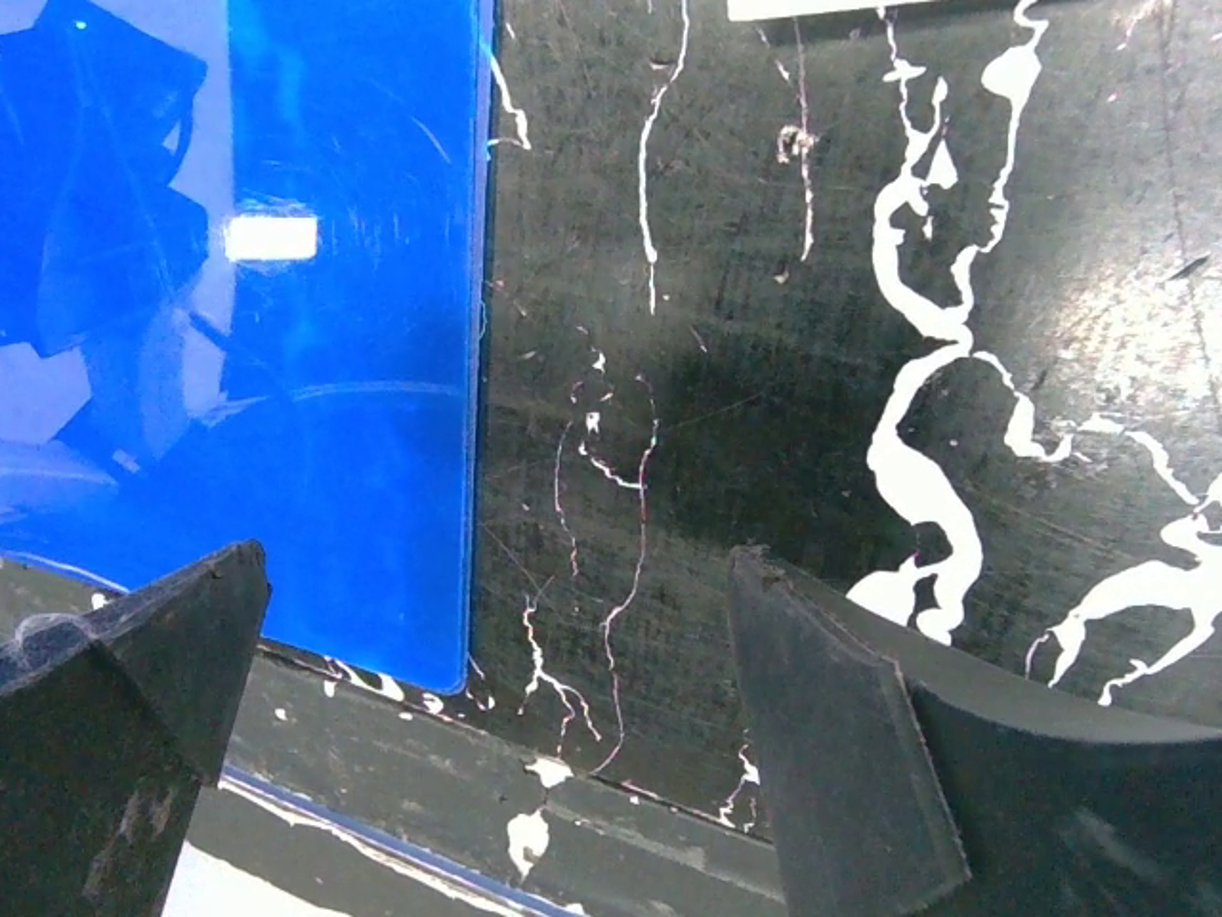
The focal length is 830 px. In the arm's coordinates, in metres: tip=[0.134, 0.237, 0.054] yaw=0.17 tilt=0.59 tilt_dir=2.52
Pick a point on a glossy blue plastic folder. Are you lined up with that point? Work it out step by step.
Glossy blue plastic folder: pixel (146, 191)
Going straight down, the gripper lands at: (575, 469)
Offset right in the picture ≈ -0.109 m
Offset up in the picture ≈ 0.053 m
Picture right, in the arm's axes = (cos(yaw), sin(yaw)) = (cos(0.17), sin(0.17)) = (0.986, 0.169)
Picture up, in the arm's axes = (-sin(yaw), cos(yaw)) = (-0.169, 0.986)
Move = offset right × picture right + offset up × picture up = -0.109 × (0.986, 0.169) + 0.053 × (-0.169, 0.986) = (-0.116, 0.034) m
Target = tip + move = (0.134, 0.237) + (-0.116, 0.034) = (0.018, 0.271) m
Length of the move = √((-0.116)² + 0.034²) = 0.121 m
Lined up (within 0.02 m)? 0.121 ≥ 0.02, so no
